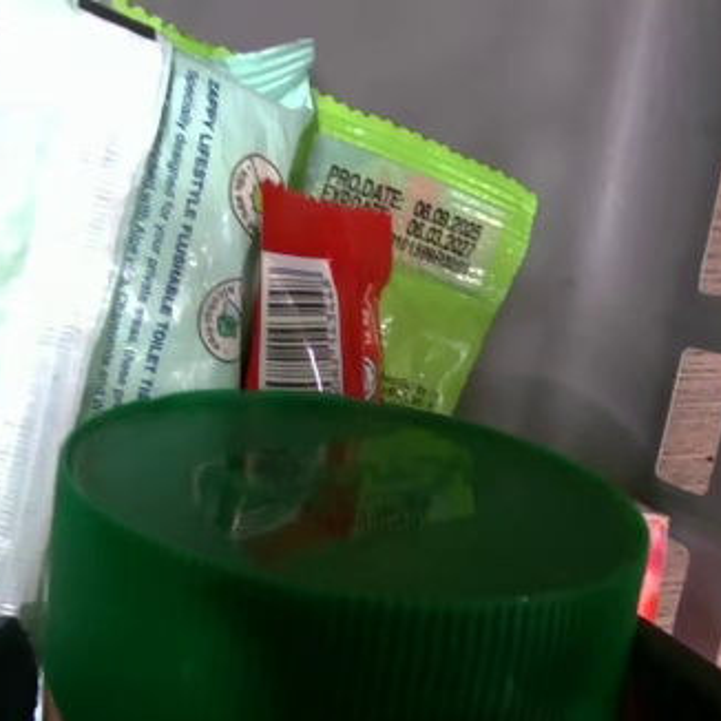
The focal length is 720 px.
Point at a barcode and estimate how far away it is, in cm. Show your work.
Position in the image: (301, 354)
Edges: (300, 391), (305, 258)
Apparent span = sqrt((305 - 300)^2 + (391 - 258)^2) = 133 px
Actual span: about 2.1 cm
Distance from the camera = focal length * actual span / apparent span = 720 * 2.1 / 133 = 11.4 cm
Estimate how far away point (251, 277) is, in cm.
11.1
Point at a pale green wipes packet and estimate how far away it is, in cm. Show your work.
Position in the image: (237, 118)
Edges: (130, 210), (252, 242)
Apparent span = sqrt((252 - 130)^2 + (242 - 210)^2) = 126 px
Actual span: about 1.9 cm
Distance from the camera = focal length * actual span / apparent span = 720 * 1.9 / 126 = 10.9 cm
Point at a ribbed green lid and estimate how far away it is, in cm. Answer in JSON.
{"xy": [423, 629], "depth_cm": 6.1}
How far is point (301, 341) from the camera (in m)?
0.115
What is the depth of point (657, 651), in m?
0.081
